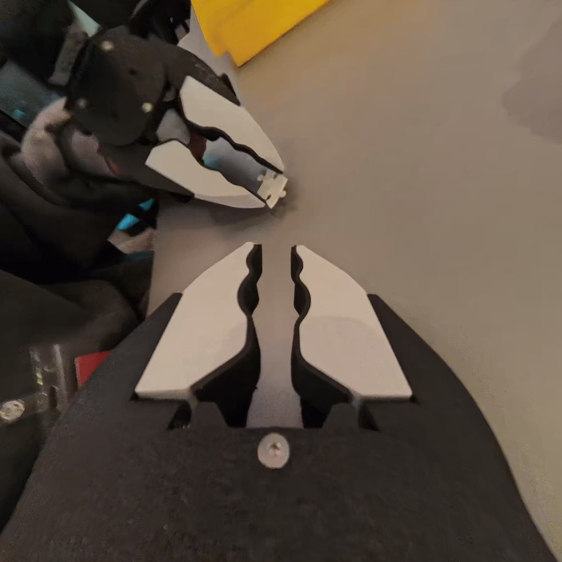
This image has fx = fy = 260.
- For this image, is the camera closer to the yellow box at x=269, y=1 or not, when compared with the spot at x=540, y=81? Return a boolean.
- False
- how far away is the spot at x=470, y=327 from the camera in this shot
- 13.0 cm.
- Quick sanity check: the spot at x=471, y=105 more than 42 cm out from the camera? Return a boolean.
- False
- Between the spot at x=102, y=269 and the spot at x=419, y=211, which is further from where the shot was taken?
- The spot at x=102, y=269.
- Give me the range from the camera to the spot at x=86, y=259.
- 33.4 cm.
